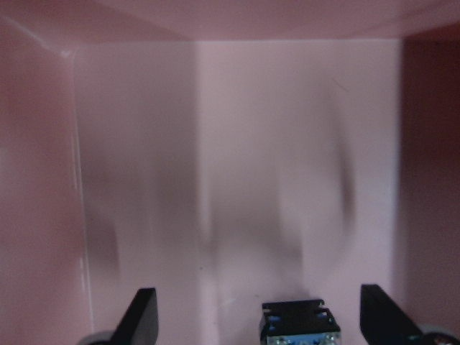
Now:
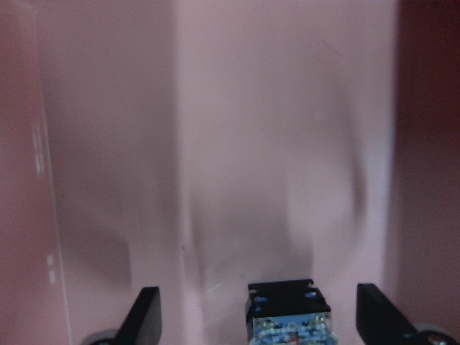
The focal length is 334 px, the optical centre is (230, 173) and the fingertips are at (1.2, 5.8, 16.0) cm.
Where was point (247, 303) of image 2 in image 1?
[262, 322]
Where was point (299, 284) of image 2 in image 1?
[310, 305]
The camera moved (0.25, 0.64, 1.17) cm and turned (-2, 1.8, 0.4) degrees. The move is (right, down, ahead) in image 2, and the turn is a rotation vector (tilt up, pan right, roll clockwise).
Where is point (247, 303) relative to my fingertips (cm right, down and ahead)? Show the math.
Same point in image 1: (262, 322)
Lens distortion: small
Without the rotation = (262, 322) rotated by (2, -1.8, -0.4) degrees = (252, 308)
Parallax in x = 252 - 247 = 5 px, too small to triangulate
Depth by eye: about 13.9 cm
Right of the camera = (x - centre x) * depth / focal length = (247 - 230) * 13.9 / 334 = 0.7 cm
Down from the camera = (y - centre y) * depth / focal length = (303 - 173) * 13.9 / 334 = 5.4 cm
From the fingertips = (right, down, depth) - fingertips = (0.7, 5.4, 13.9) - (1.2, 5.8, 16.0) = (-0.5, -0.4, -2.1) cm
Would the fingertips close on that exact spot? yes
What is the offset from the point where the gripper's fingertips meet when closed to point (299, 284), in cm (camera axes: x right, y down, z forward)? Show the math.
Same point in image 1: (310, 305)
Lens distortion: small
Without the rotation = (310, 305) rotated by (2, -1.8, -0.4) degrees = (299, 290)
Parallax in y = 290 - 284 = 6 px, too small to triangulate
Depth by eye: about 14.6 cm
Right of the camera = (x - centre x) * depth / focal length = (299 - 230) * 14.6 / 334 = 3.0 cm
Down from the camera = (y - centre y) * depth / focal length = (284 - 173) * 14.6 / 334 = 4.9 cm
From the fingertips = (right, down, depth) - fingertips = (3.0, 4.9, 14.6) - (1.2, 5.8, 16.0) = (1.8, -0.9, -1.4) cm
Would the fingertips close on that exact spot? maybe
